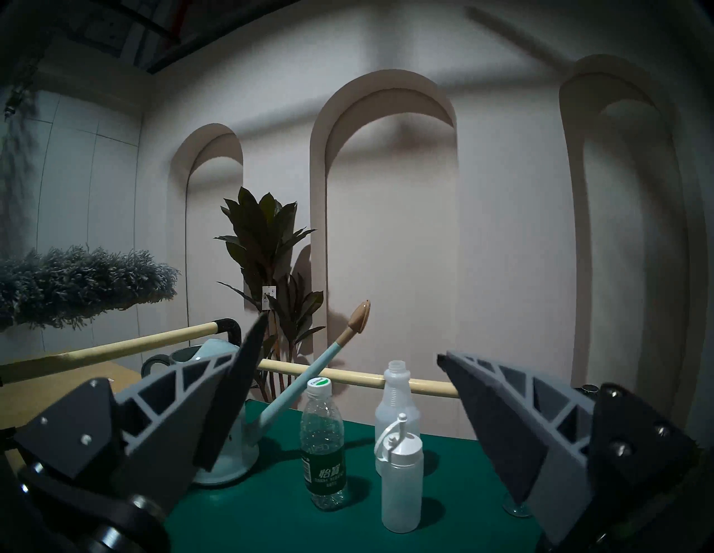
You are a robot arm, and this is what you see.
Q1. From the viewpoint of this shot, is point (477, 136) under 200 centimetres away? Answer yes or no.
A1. Yes.

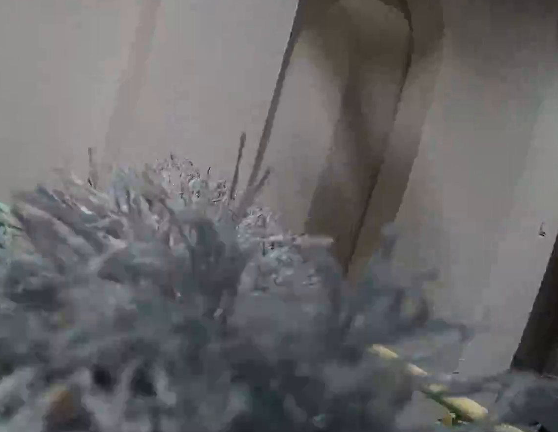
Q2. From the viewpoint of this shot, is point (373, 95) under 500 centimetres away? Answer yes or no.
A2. Yes.

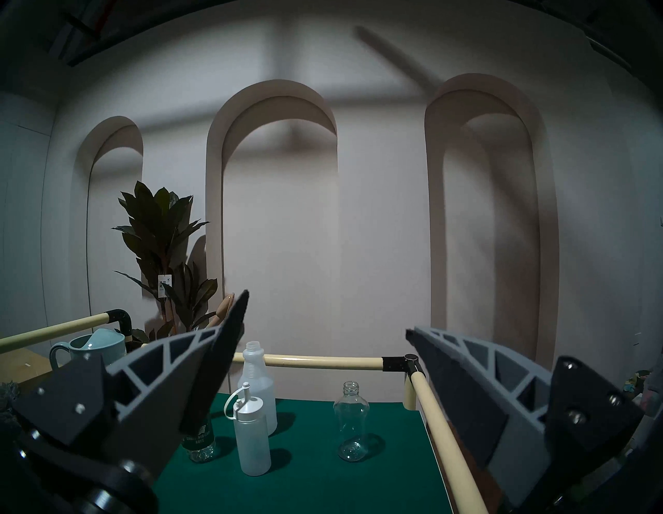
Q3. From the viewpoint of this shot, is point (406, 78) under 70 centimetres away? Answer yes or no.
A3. No.

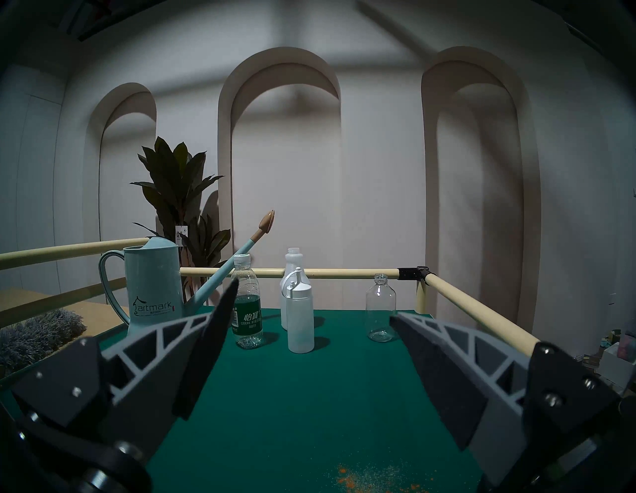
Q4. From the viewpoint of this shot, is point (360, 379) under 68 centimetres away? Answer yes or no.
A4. Yes.

